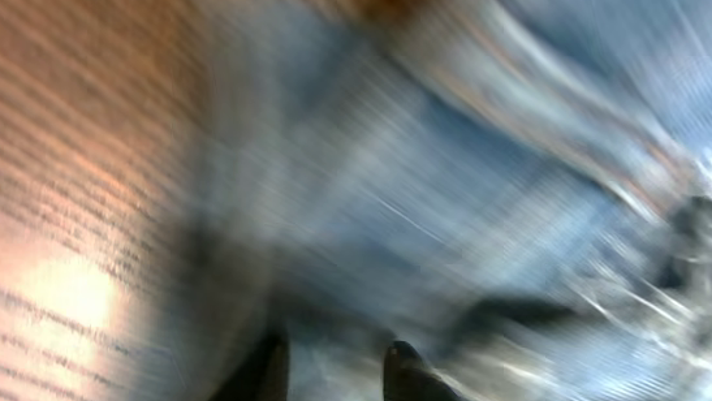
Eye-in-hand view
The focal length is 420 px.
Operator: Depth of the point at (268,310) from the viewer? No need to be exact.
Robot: The depth is 5 in.
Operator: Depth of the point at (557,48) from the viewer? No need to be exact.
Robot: The depth is 4 in.
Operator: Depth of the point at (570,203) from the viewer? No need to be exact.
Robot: The depth is 5 in.
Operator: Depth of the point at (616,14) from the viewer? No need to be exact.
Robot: The depth is 5 in.
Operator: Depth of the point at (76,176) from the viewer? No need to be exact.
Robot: The depth is 3 in.
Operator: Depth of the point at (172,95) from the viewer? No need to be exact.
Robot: The depth is 3 in.
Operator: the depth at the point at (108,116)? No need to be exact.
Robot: Depth: 3 in.
